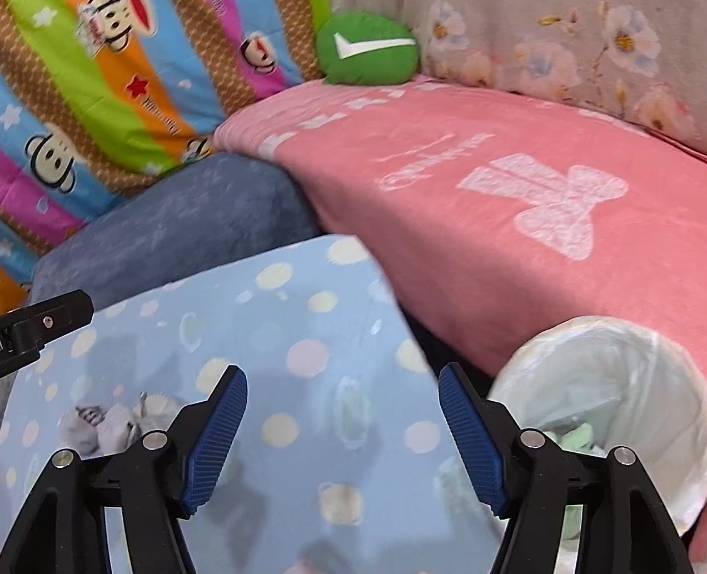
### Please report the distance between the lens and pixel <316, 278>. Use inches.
17.3 in

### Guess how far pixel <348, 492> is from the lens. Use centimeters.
24.3 cm

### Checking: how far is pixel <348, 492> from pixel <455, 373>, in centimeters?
19.8 cm

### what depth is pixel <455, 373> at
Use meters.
0.105 m

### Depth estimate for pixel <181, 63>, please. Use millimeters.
717 mm

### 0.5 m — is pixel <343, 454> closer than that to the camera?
yes

